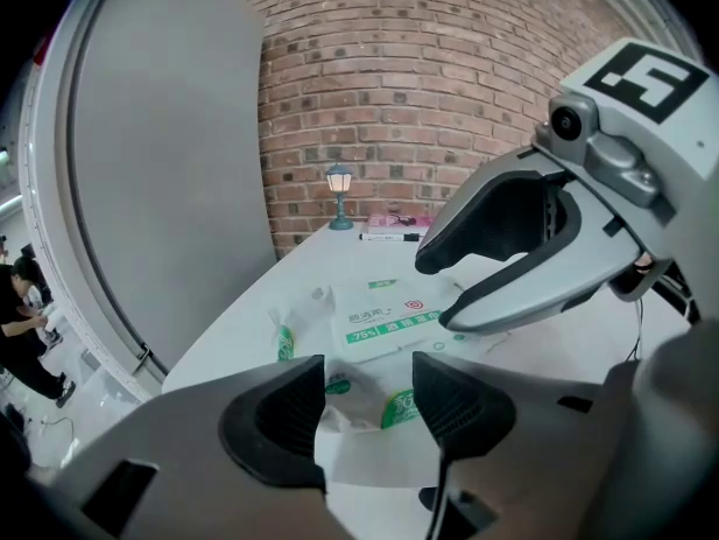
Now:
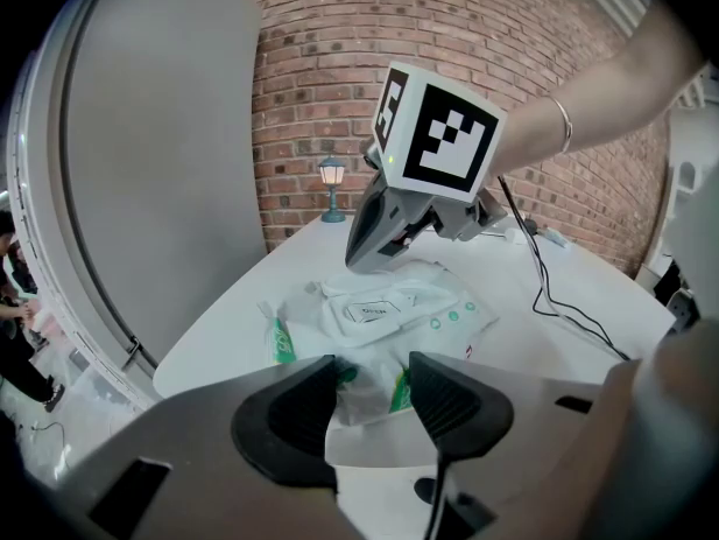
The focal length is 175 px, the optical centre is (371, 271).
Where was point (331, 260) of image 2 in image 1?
[340, 266]
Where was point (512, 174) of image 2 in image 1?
hidden
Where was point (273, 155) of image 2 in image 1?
[280, 163]
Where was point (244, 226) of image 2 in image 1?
[253, 234]
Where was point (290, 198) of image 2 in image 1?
[299, 206]
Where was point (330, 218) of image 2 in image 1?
[337, 225]
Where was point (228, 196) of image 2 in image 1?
[237, 205]
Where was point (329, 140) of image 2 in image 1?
[335, 147]
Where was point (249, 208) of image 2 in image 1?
[258, 216]
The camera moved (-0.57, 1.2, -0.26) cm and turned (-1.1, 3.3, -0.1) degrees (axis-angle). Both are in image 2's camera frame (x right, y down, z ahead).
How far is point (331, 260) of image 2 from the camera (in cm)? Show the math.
In image 1: (340, 266)
Lens distortion: small
Corrected for the turn = (340, 266) rotated by (1.1, -3.3, 0.1) degrees = (329, 262)
Parallax in x = 329 - 331 = -2 px, too small to triangulate
Depth by eye ≈ 29.1 cm
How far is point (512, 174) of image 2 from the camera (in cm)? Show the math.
In image 1: hidden, so can't triangulate
Depth by eye ≈ 50.5 cm
